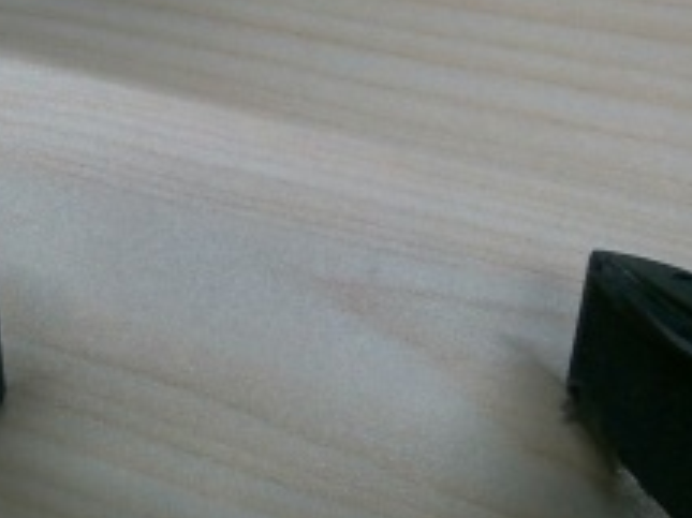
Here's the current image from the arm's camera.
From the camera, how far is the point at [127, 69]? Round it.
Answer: Around 13 cm
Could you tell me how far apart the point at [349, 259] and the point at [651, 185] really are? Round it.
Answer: Around 6 cm
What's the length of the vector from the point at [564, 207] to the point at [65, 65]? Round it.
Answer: Around 9 cm
